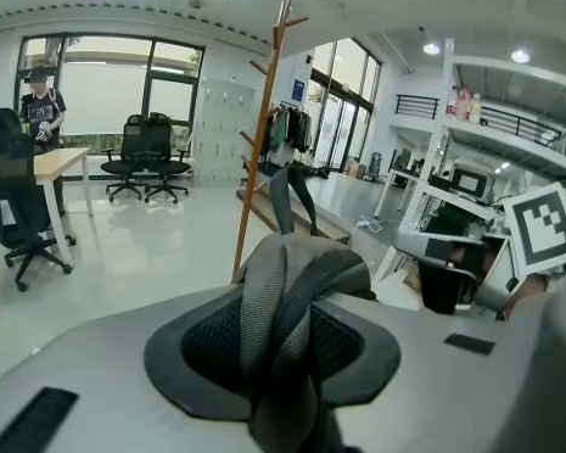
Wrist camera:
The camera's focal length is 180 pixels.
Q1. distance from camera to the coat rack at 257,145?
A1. 66 centimeters from the camera.

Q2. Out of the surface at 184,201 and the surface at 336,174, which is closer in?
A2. Closer: the surface at 184,201

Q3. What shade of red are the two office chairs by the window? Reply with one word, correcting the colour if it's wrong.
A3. Black

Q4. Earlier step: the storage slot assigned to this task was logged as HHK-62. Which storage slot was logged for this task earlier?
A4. Slot HHK-62

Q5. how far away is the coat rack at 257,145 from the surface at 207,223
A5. Looks like 159 centimeters.

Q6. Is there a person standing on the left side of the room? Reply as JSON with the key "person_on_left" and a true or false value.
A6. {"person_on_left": true}

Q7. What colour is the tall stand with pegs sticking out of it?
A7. Brown

